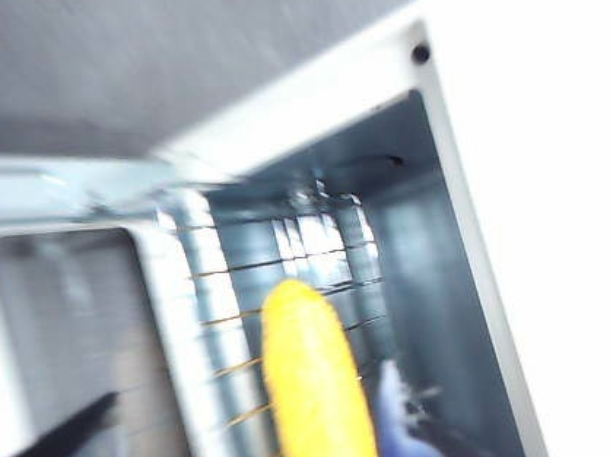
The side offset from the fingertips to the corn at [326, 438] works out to 1.3 inches to the right.
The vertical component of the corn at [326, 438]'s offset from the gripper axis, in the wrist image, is 4.2 inches down.
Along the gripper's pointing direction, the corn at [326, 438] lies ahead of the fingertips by 5.7 inches.
